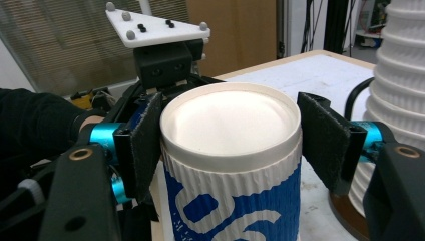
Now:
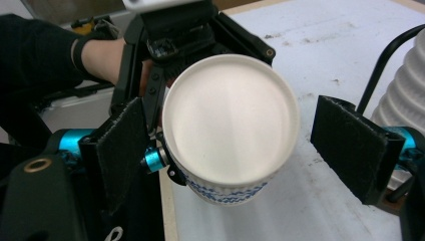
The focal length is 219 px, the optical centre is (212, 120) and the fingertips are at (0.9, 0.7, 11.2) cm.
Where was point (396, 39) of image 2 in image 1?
[355, 89]
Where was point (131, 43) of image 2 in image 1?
[124, 98]
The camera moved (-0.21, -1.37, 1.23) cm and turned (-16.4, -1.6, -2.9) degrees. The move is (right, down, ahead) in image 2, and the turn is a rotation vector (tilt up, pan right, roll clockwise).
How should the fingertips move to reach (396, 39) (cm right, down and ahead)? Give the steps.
Same point in image 1: (355, 89)
Lens distortion: small
Corrected for the turn = (355, 89) rotated by (16.4, 1.6, 2.9) degrees = (380, 28)
Parallax in x = 380 - 396 = -16 px
Pixels from centre = 380 - 212 = 168 px
Depth = (focal length * move right - pixels from centre * move ahead) / parallax = (219 * (-0.21) - 168 * 1.23) / (-16) = (-45.99 - 206.64) / (-16) = -252.63 / (-16) = 15.8 cm
Right of the camera = (x - centre x) * depth / focal length = (396 - 212) * 15.8 / 219 = 13.3 cm
Down from the camera = (y - centre y) * depth / focal length = (39 - 120) * 15.8 / 219 = -5.8 cm
From the fingertips = (right, down, depth) - fingertips = (13.3, -5.8, 15.8) - (0.9, 0.7, 11.2) = (12.4, -6.5, 4.6) cm
Between the fingers? no
